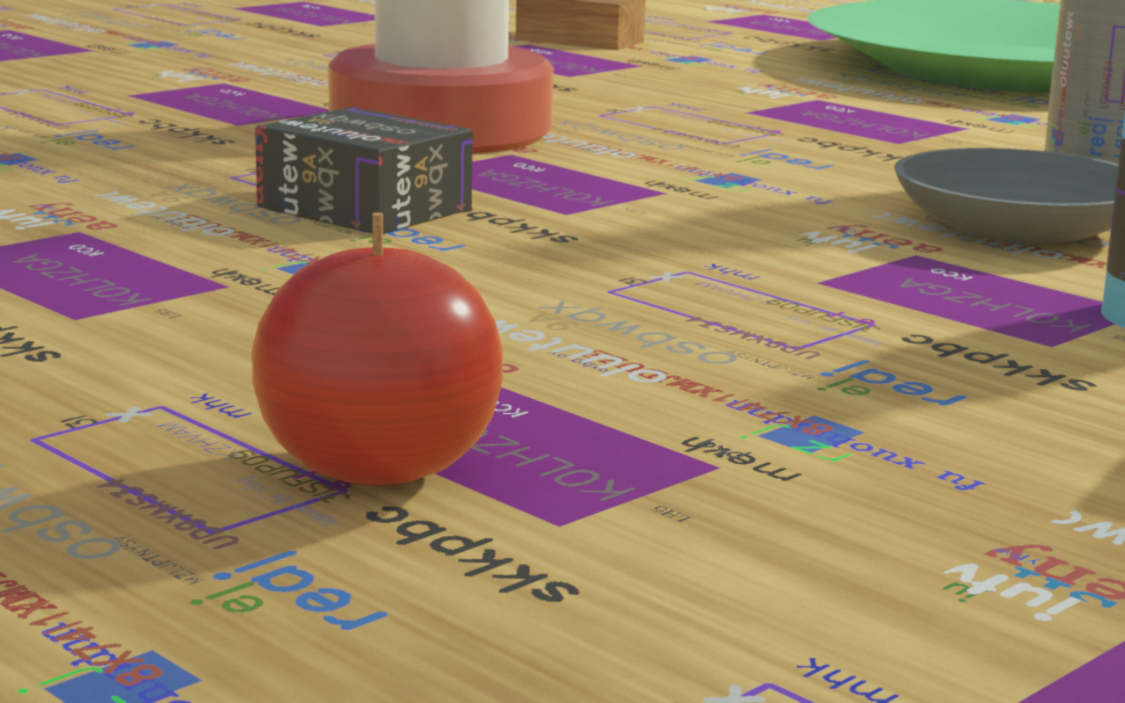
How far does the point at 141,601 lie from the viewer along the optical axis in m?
0.420

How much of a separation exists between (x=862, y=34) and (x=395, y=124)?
46.7cm

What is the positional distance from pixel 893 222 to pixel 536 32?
17.58 inches

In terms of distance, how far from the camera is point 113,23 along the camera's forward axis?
1.185 meters

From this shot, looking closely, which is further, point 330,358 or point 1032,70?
point 1032,70

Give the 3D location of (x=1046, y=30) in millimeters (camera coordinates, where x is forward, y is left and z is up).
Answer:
(1182, -294, 195)

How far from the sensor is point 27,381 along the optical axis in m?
0.554

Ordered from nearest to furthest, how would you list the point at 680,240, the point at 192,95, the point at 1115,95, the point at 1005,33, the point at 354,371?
the point at 354,371 < the point at 680,240 < the point at 1115,95 < the point at 192,95 < the point at 1005,33

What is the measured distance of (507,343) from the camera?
600 mm

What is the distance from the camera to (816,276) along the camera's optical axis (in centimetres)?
68.2

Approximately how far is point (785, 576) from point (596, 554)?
0.044 metres

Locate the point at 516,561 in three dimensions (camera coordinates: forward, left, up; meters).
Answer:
(0.445, 0.011, -0.048)

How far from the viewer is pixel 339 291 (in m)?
0.462

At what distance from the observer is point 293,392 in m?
0.461

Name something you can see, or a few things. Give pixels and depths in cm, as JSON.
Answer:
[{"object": "plate", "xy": [953, 35], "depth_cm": 117.8}, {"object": "bowl", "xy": [1013, 184], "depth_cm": 78.6}]

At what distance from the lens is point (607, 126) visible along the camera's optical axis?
0.923 meters

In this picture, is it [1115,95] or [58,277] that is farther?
[1115,95]

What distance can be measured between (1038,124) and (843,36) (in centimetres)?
13.8
